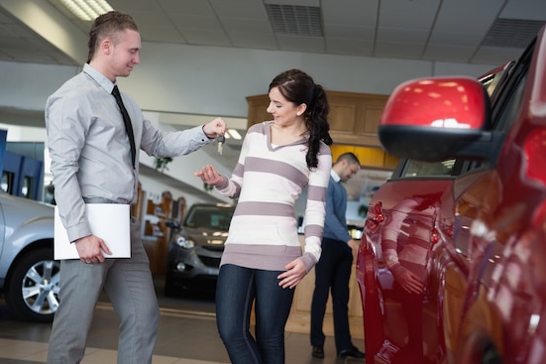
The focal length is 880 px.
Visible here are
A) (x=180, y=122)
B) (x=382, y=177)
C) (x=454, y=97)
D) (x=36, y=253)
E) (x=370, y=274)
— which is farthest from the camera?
(x=382, y=177)

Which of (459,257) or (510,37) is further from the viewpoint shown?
(510,37)

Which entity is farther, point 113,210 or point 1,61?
point 1,61

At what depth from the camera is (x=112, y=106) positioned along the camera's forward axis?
3.28 metres

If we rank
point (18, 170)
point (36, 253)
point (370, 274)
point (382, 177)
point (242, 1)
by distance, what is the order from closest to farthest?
point (370, 274) → point (36, 253) → point (242, 1) → point (18, 170) → point (382, 177)

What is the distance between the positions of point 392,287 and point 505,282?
1480 mm

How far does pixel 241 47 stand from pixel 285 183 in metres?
9.11

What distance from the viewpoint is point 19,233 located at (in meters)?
7.89

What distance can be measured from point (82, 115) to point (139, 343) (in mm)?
870

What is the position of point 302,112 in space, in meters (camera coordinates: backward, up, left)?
(-3.42, 0.27, -0.12)

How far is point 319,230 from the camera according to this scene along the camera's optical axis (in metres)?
3.34

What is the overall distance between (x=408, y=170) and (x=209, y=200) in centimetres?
3100

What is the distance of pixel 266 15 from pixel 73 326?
302 inches

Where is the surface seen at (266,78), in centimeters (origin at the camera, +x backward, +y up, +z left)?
(-1212, 142, 10)

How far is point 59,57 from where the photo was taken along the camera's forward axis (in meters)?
11.9

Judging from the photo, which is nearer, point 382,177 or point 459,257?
point 459,257

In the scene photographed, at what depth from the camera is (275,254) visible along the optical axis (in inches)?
126

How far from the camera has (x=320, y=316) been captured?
7.44 meters

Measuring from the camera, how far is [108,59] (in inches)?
130

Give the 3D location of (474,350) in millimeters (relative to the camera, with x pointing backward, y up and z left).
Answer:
(-1438, -275, -328)

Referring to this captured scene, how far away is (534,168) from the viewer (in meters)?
1.33

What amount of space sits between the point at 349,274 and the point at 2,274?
3078mm

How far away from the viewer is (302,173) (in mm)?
3352
